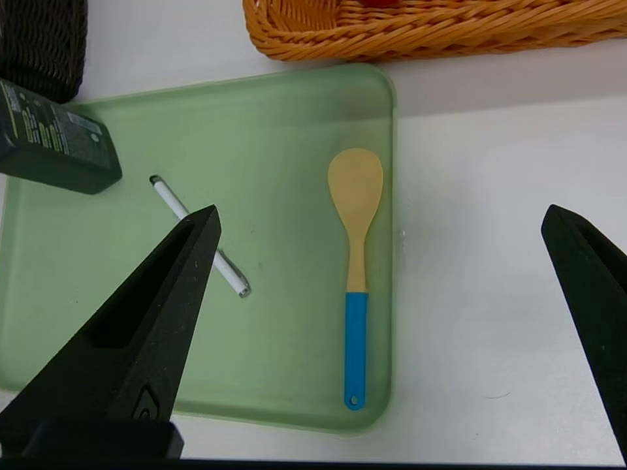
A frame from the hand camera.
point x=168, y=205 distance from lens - 0.37 metres.
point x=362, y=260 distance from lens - 0.30 metres.
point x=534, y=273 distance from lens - 0.27 metres.
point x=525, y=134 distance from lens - 0.29 metres.
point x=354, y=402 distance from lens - 0.28 metres.
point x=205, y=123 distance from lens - 0.38 metres.
